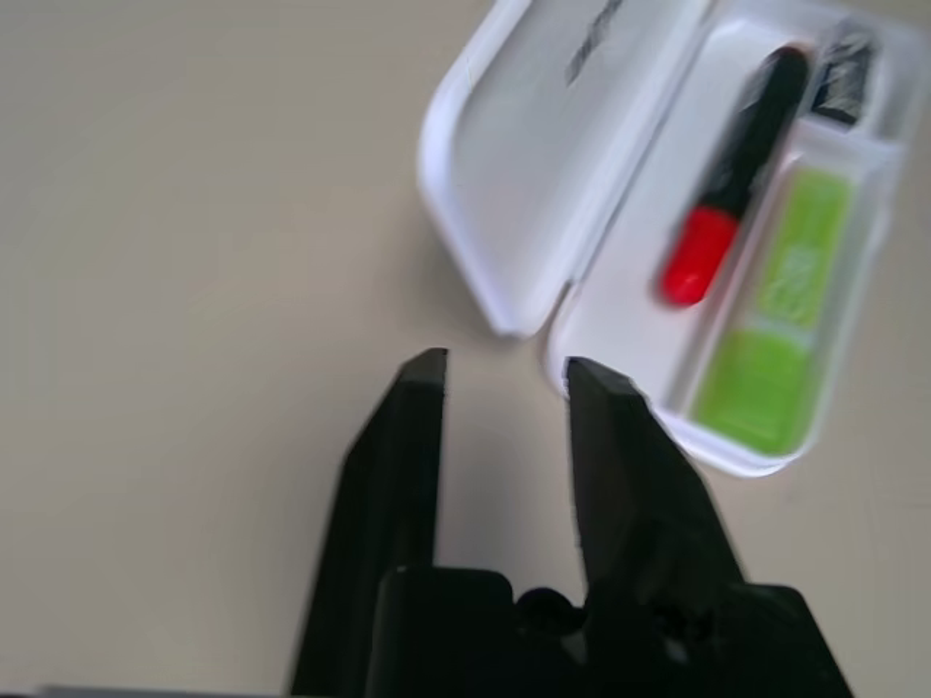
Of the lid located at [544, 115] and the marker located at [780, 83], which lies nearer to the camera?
lid
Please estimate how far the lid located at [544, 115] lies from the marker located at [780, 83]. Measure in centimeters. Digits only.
11.8
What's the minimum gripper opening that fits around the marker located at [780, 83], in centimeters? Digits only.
1.7
